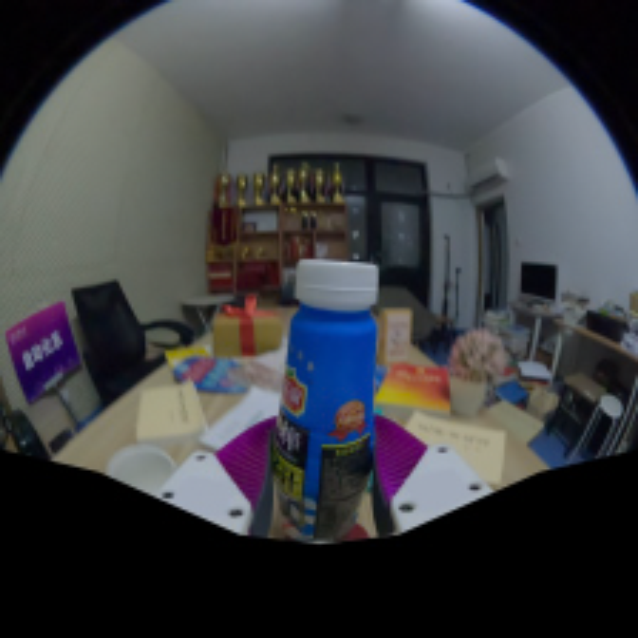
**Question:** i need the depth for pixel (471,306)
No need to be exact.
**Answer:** 12 ft.

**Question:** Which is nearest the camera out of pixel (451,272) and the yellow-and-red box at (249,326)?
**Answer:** The yellow-and-red box at (249,326).

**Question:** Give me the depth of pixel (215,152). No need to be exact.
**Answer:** 9 ft.

